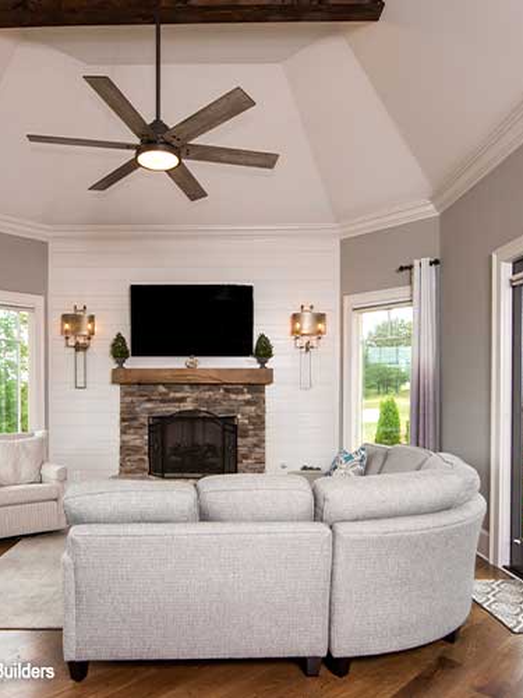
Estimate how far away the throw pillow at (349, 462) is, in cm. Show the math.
Opposite edges: (332, 460), (366, 460)
Physical size ≈ 28.5 cm
Size in pixels = 366 − 332 = 34 px
Focal length ≈ 530 px
Depth = focal length × physical size / size in pixels = 530 × 28.5 / 34 = 444.3 cm
